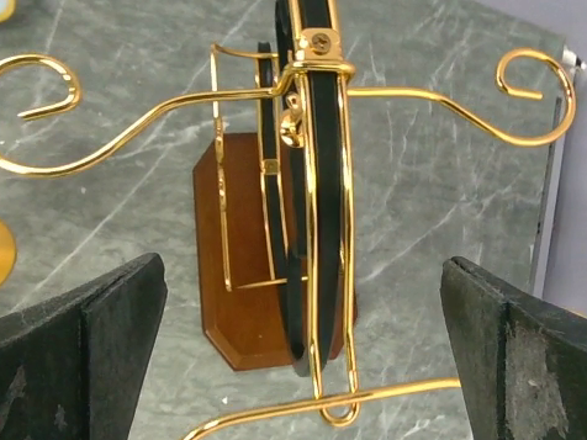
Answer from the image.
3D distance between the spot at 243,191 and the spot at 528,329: 374mm
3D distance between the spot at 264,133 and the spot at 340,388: 236mm
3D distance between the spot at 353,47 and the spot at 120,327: 459mm
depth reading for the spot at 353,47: 513mm
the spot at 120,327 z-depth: 119mm
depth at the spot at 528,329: 85mm
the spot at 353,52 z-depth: 512mm
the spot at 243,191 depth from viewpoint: 446mm
